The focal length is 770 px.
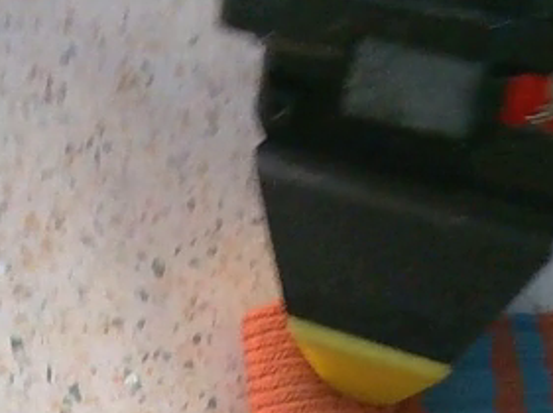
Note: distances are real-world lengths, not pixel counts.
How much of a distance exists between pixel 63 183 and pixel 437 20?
0.389 ft

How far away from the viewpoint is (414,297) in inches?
5.89

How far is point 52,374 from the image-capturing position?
7.03 inches

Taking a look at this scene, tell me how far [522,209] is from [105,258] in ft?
0.340

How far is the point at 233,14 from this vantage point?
0.117 m

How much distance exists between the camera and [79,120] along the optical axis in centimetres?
20.6

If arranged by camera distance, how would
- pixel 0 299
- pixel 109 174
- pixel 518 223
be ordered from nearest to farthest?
pixel 518 223 → pixel 0 299 → pixel 109 174

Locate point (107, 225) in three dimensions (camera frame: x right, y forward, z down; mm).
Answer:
(-43, 197, 5)

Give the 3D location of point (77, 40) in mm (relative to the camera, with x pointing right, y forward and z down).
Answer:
(-54, 215, -45)

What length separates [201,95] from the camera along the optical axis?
0.222 metres

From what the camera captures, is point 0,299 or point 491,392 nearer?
point 0,299

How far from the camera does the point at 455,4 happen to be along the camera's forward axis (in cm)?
11.6

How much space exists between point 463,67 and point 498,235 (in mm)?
40

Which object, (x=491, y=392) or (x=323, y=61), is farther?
(x=491, y=392)

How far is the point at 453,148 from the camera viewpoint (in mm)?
116

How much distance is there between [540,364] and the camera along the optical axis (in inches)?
8.45

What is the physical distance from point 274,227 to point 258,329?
0.143 feet

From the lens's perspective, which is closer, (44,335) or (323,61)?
(323,61)

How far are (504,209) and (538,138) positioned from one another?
3.0cm

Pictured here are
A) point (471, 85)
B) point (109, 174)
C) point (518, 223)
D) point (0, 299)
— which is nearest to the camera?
point (471, 85)

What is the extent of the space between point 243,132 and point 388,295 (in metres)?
0.087

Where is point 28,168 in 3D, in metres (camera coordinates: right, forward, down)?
(-0.063, 0.196, -0.009)

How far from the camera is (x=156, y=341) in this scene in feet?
0.625
